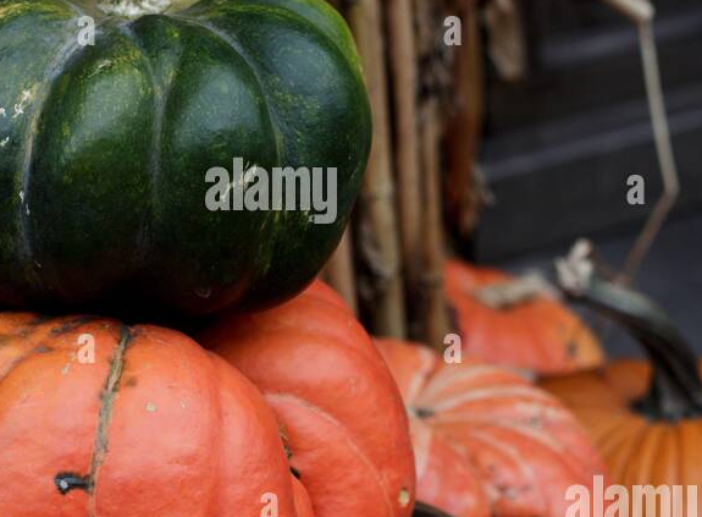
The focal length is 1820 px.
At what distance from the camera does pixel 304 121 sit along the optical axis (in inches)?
67.6

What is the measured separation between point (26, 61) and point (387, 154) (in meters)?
1.15

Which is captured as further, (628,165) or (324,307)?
(628,165)

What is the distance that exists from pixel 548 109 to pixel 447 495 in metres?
1.99

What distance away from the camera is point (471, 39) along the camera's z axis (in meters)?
3.17

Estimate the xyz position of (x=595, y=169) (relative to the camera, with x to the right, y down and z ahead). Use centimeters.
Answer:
(55, -20, 418)

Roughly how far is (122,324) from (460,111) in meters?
1.52

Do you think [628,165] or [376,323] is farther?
[628,165]

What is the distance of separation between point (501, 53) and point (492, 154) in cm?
87

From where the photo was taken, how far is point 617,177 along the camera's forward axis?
421 cm

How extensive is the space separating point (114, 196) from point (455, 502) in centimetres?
79

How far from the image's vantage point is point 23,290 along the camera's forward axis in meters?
1.70

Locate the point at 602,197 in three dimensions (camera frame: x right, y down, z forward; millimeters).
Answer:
(577, -140, 4220)

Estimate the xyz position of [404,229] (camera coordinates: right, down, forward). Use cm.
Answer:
(8, -5, 289)

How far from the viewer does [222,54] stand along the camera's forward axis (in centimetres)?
168

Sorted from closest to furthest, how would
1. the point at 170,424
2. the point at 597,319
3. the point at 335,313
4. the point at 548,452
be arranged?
the point at 170,424
the point at 335,313
the point at 548,452
the point at 597,319

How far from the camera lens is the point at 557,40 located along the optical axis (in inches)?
161

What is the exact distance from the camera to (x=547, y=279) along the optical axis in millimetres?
3644

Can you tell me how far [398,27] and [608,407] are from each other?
662 millimetres

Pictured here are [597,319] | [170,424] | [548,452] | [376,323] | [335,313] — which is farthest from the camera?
[597,319]

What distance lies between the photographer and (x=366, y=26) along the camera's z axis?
2.70 m

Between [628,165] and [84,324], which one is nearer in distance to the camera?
[84,324]

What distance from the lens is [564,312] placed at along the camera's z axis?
11.1ft
